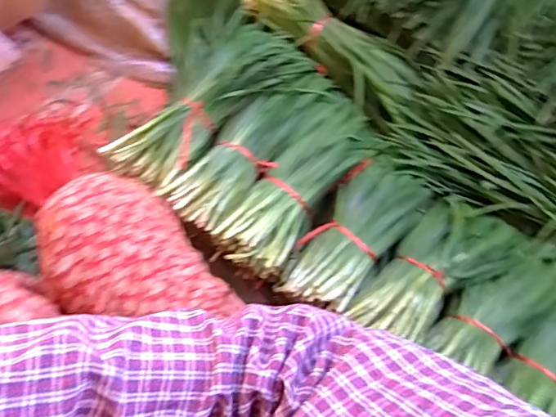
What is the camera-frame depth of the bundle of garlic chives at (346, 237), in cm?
72.8
